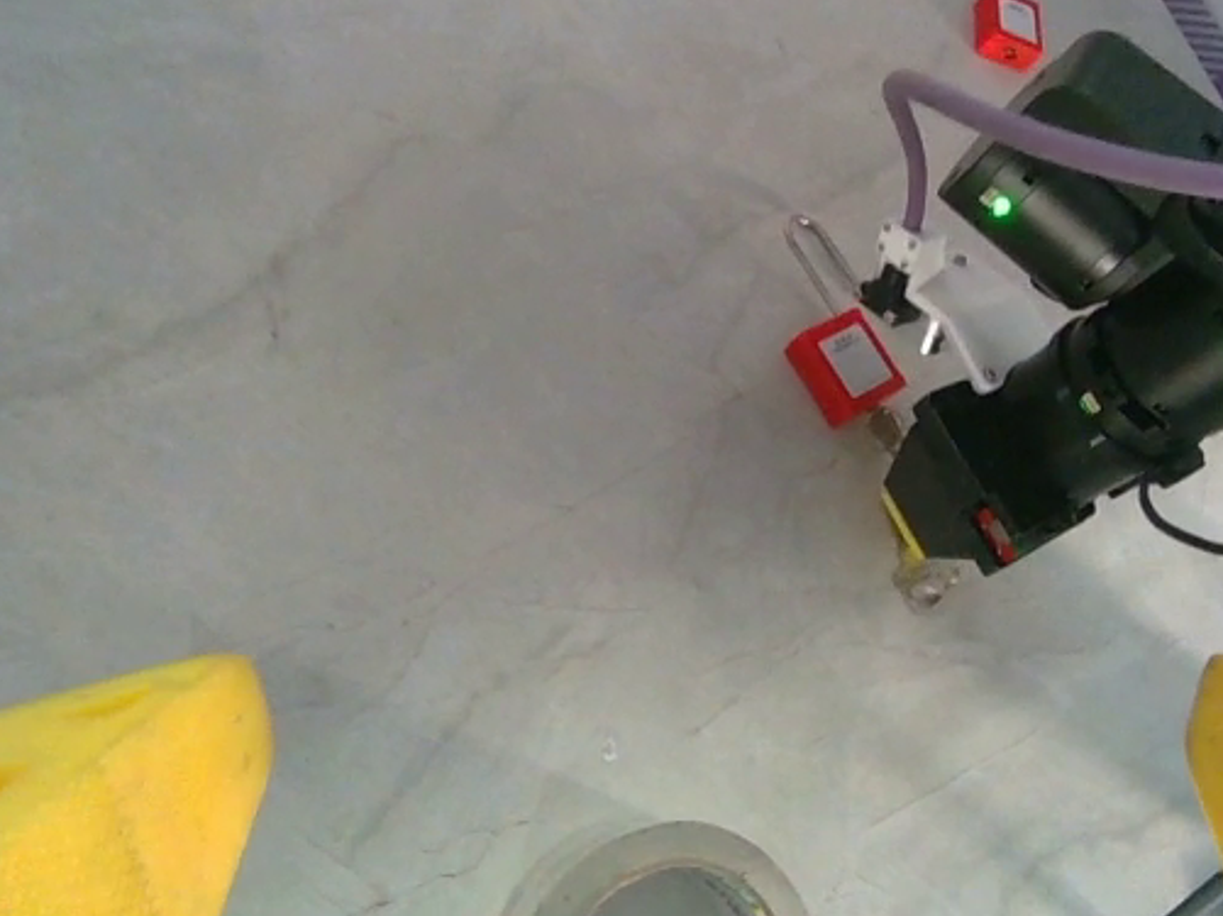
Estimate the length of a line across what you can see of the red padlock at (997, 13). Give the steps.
True span ~ 4.1 cm
Endpoints: (975, 13), (1038, 13)
Span in the image = 1038 - 975 = 63 px
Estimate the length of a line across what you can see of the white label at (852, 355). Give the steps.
True span ~ 2.9 cm
Endpoints: (839, 333), (872, 387)
Span in the image = sqrt((872 - 839)**2 + (387 - 333)**2) = 63 px
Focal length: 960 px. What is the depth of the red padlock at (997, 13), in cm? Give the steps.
Depth = focal length * true span / span in the image = 960 * 4.1 / 63 = 62.5 cm
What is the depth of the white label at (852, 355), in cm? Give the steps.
Depth = focal length * true span / span in the image = 960 * 2.9 / 63 = 44.2 cm
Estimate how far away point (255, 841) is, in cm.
30.3
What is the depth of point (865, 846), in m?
0.38
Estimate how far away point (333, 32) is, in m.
0.43
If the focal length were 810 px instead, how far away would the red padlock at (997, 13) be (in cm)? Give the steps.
Depth = focal length * true span / span in the image = 810 * 4.1 / 63 = 52.7 cm
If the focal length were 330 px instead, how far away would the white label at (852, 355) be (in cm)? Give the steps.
Depth = focal length * true span / span in the image = 330 * 2.9 / 63 = 15.2 cm
